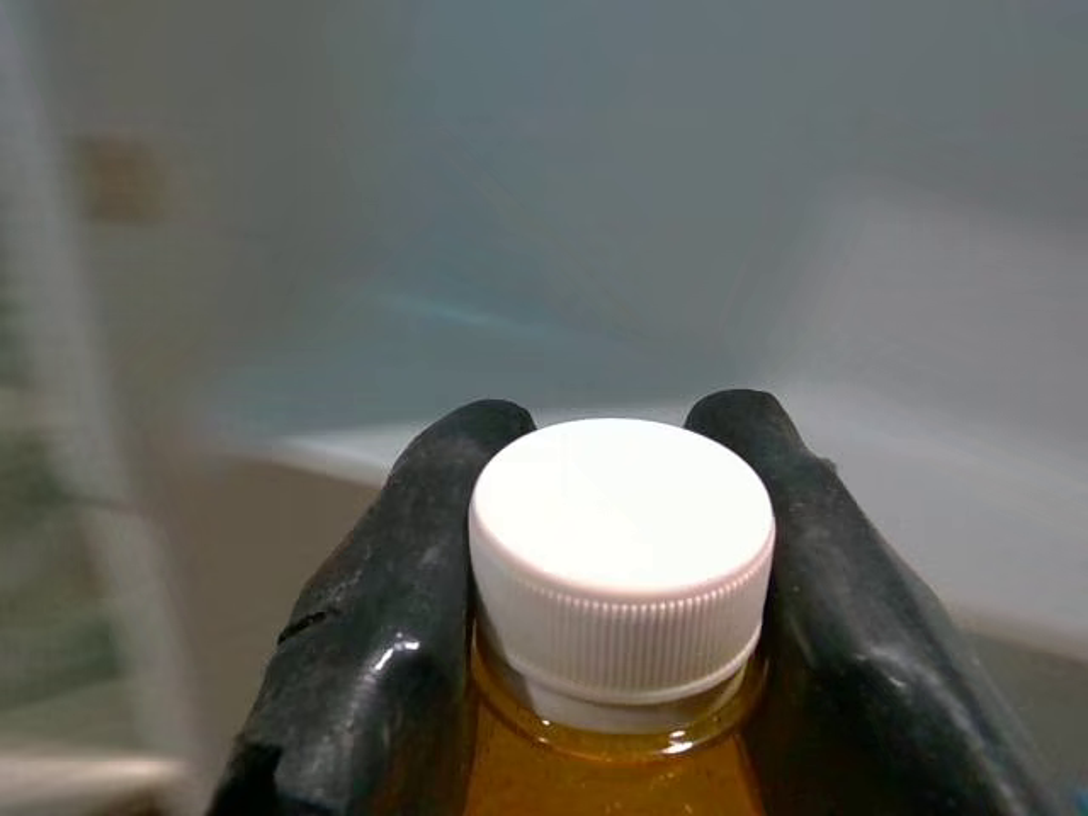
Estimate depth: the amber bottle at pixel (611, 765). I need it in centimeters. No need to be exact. 6 centimeters
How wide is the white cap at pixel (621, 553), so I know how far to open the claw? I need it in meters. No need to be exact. 0.03 meters
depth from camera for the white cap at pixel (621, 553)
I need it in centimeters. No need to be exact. 6 centimeters
